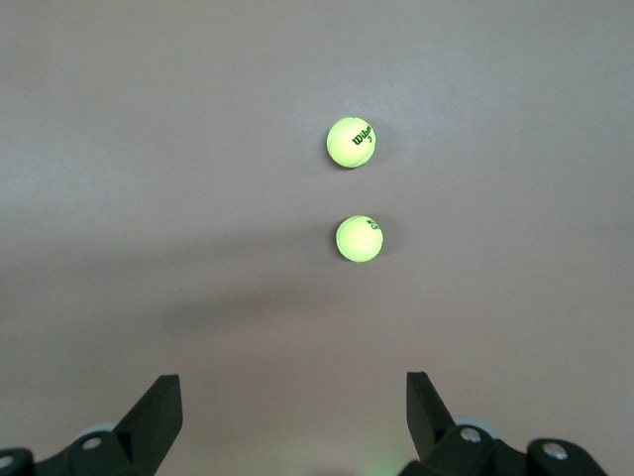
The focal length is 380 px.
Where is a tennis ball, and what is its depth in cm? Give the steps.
Position in the image: (351, 143)
Edge pixels: (351, 117), (351, 167)
Size in pixels = 167 − 117 = 50 px
Real size ≈ 6.6 cm
Depth = focal length × real size / size in pixels = 380 × 6.6 / 50 = 50.2 cm
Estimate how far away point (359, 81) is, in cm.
55.5
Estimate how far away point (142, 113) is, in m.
0.567
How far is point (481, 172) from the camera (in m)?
0.575
